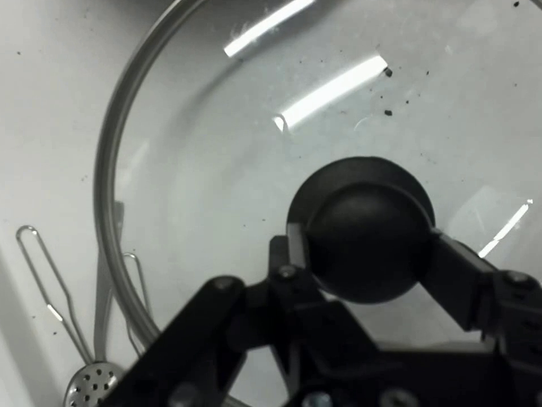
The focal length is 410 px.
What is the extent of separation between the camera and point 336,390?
8.0cm

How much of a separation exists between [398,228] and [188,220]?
16.9 cm

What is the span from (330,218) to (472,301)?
5.7 cm

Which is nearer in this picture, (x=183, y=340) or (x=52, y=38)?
(x=183, y=340)

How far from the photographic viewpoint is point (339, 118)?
0.878 ft

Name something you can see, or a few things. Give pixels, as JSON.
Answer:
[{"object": "glass lid", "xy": [206, 170]}]

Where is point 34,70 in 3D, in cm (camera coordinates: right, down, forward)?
(-16.1, -9.0, 28.9)

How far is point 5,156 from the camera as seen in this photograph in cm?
29.7

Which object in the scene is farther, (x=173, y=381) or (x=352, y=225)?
(x=352, y=225)

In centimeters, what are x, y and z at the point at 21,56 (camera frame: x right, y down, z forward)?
(-16.9, -10.0, 28.9)

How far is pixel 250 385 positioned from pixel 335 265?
177 mm

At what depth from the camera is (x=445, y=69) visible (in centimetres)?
25.6

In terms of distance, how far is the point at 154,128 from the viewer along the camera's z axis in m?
0.282

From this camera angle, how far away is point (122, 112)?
19.2 centimetres

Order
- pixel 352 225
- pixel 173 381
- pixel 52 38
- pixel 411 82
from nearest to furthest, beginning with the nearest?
pixel 173 381, pixel 352 225, pixel 411 82, pixel 52 38

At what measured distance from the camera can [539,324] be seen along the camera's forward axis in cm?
9.4

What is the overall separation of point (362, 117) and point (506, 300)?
17.9 cm

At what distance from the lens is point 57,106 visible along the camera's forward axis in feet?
0.949
